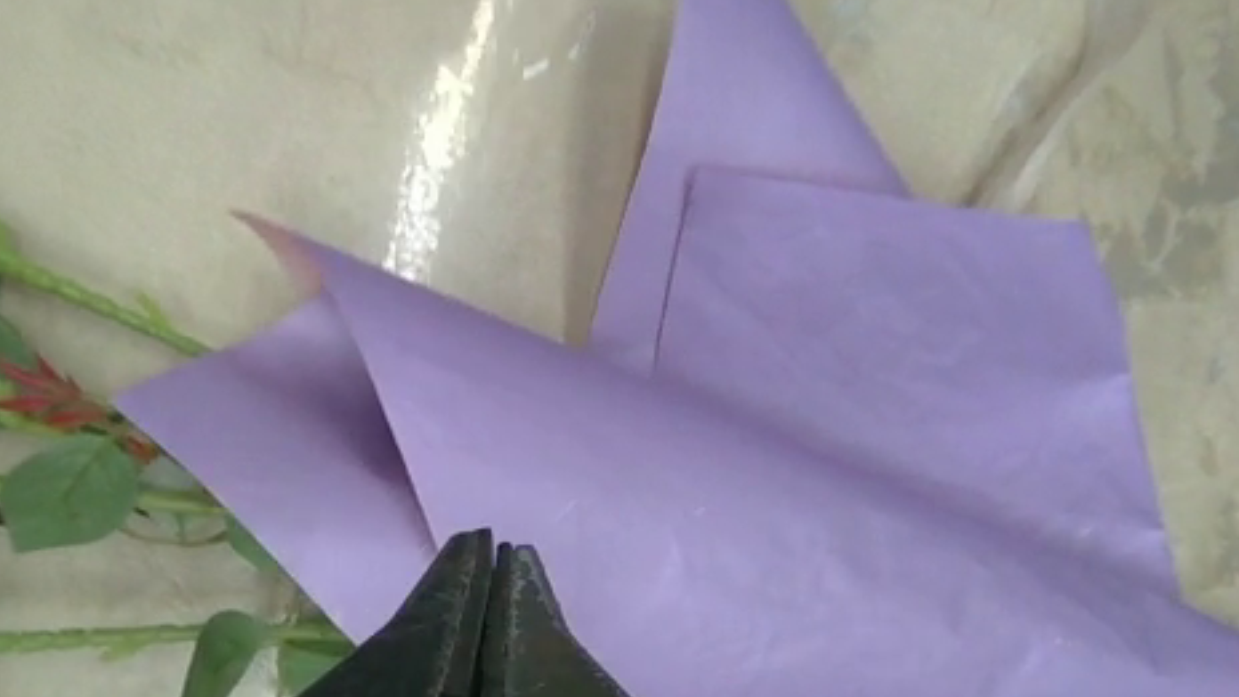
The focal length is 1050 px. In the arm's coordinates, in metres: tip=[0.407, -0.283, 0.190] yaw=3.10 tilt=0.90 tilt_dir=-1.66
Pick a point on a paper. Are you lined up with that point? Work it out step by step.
Paper: pixel (834, 498)
Where the gripper would land if lowered straight down: (482, 512)
Offset right in the image ≈ 0.092 m
Offset up in the image ≈ 0.003 m
Image right, in the arm's axes = (cos(yaw), sin(yaw)) = (cos(3.10), sin(3.10)) = (-0.999, 0.042)
Image up, in the arm's axes = (-sin(yaw), cos(yaw)) = (-0.042, -0.999)
Move = offset right × image right + offset up × image up = 0.092 × (-0.999, 0.042) + 0.003 × (-0.042, -0.999) = (-0.092, 0.001) m
Goal = tip + move = (0.407, -0.283) + (-0.092, 0.001) = (0.315, -0.282) m
Length of the move = √((-0.092)² + 0.001²) = 0.092 m
Lined up (within 0.02 m)? 0.092 ≥ 0.02, so no
